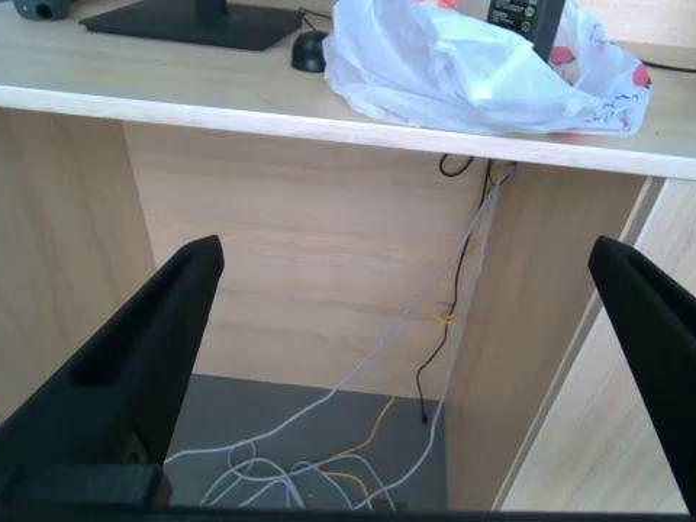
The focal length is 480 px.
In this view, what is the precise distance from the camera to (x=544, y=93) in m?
0.297

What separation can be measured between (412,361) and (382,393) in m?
0.144

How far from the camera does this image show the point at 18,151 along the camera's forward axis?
2.299ft

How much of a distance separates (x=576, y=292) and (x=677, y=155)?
20.4 cm

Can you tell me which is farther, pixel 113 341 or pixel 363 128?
pixel 363 128

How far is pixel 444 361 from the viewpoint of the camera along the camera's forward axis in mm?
1161

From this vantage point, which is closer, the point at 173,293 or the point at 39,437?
the point at 39,437

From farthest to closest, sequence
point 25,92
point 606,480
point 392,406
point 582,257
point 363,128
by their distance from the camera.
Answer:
point 392,406 → point 606,480 → point 582,257 → point 25,92 → point 363,128

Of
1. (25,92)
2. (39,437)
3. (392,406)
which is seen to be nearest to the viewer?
(39,437)

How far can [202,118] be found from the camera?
0.405 m

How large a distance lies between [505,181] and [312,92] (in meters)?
0.505

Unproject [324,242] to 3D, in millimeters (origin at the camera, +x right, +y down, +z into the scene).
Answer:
(-53, -37, 1016)

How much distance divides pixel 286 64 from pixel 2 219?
482mm

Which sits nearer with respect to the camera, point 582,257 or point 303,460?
point 582,257

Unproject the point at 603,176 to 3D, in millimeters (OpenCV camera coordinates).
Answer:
(268, -89, 482)

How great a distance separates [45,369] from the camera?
0.816 meters

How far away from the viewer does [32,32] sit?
23.35 inches

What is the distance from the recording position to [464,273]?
0.994 m

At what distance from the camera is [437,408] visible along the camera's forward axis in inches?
47.59

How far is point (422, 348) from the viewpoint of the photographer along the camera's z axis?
114.4cm

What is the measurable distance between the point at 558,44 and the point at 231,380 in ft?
3.598

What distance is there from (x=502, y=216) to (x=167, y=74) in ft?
1.963

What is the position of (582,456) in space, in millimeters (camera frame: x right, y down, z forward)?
(316, 264, 613)
